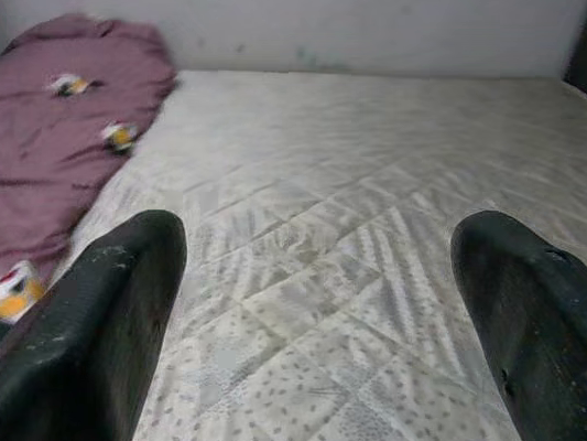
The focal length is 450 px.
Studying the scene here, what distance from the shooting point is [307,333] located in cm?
55.5

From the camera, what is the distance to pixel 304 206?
774mm

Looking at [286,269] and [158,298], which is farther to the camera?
[286,269]

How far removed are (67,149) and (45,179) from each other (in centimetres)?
10.2

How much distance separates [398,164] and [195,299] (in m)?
0.511

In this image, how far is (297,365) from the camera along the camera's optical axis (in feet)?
1.697

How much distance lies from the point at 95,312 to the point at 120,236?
0.021 m

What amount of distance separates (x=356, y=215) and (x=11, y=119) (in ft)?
2.488

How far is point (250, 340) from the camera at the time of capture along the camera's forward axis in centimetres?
54.3

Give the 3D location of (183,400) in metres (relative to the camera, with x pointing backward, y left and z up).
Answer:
(-0.477, 0.116, -0.190)

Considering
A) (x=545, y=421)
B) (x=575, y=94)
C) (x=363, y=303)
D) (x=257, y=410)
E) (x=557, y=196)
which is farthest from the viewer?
(x=575, y=94)

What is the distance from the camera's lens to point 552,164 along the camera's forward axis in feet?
3.074

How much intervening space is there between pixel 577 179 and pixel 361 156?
1.413 feet

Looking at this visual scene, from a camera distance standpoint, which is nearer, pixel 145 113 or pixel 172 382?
pixel 172 382

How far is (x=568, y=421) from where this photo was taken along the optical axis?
64 mm

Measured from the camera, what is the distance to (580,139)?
1042 mm

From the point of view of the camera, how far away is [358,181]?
849 mm

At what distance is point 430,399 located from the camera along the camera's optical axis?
19.10 inches

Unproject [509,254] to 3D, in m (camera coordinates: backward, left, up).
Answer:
(-0.079, -0.038, -0.006)

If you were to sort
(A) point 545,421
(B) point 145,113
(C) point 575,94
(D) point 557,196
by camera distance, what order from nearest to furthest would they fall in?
(A) point 545,421 → (D) point 557,196 → (B) point 145,113 → (C) point 575,94

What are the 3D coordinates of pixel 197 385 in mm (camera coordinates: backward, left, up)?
(-492, 104, -179)

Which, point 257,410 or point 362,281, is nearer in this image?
point 257,410

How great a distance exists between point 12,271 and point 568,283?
0.665 m
